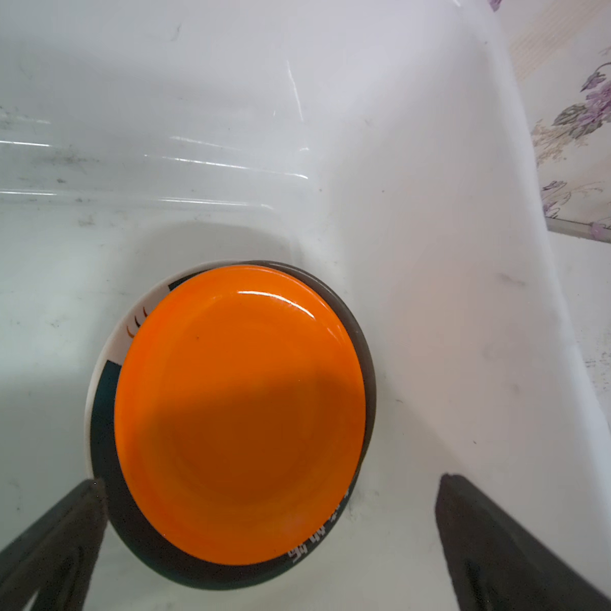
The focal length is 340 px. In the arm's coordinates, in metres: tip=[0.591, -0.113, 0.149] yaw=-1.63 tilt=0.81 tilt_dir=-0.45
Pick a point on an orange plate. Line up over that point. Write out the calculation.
Orange plate: pixel (239, 413)
Where the gripper would land: (205, 449)
Gap right in the picture ≈ 0.019 m
Gap up in the picture ≈ 0.017 m
Picture right, in the arm's axes = (cos(yaw), sin(yaw)) = (cos(-1.63), sin(-1.63)) = (-0.059, -0.998)
Picture up, in the arm's axes = (-sin(yaw), cos(yaw)) = (0.998, -0.059)
Move = gap right * picture right + gap up * picture up = 0.019 * (-0.059, -0.998) + 0.017 * (0.998, -0.059) = (0.016, -0.020) m
Target = tip + move = (0.591, -0.113) + (0.016, -0.020) = (0.607, -0.133) m
Length of the move = sqrt(0.016^2 + (-0.020)^2) = 0.026 m
Already lined up (within 0.02 m)? 0.026 >= 0.02, so no
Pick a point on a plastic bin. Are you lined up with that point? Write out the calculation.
Plastic bin: pixel (427, 211)
Where the gripper would land: (205, 449)
Gap right in the picture ≈ 0.112 m
Gap up in the picture ≈ 0.125 m
Picture right, in the arm's axes = (cos(yaw), sin(yaw)) = (cos(-1.63), sin(-1.63)) = (-0.059, -0.998)
Picture up, in the arm's axes = (-sin(yaw), cos(yaw)) = (0.998, -0.059)
Move = gap right * picture right + gap up * picture up = 0.112 * (-0.059, -0.998) + 0.125 * (0.998, -0.059) = (0.118, -0.119) m
Target = tip + move = (0.591, -0.113) + (0.118, -0.119) = (0.709, -0.232) m
Length of the move = sqrt(0.118^2 + (-0.119)^2) = 0.168 m
Lined up (within 0.02 m)? 0.168 >= 0.02, so no
